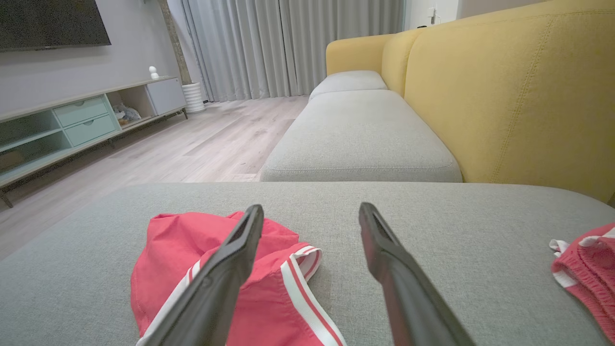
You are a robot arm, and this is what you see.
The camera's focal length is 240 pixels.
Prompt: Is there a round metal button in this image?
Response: No

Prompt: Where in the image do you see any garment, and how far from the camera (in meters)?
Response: (192, 250), 0.29 m

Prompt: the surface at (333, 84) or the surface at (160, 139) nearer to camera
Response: The surface at (333, 84)

